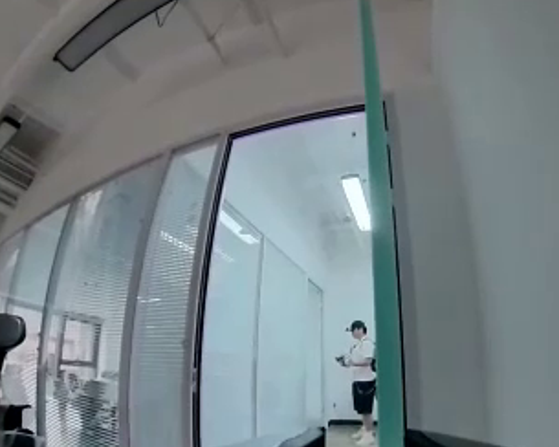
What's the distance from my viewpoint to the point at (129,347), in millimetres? 1351 mm
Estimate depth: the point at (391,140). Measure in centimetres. 119.1 cm
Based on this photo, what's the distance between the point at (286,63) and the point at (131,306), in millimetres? 1725 mm
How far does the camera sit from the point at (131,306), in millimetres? 1457 mm
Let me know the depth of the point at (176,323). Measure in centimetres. 127.5 cm
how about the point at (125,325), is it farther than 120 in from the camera No
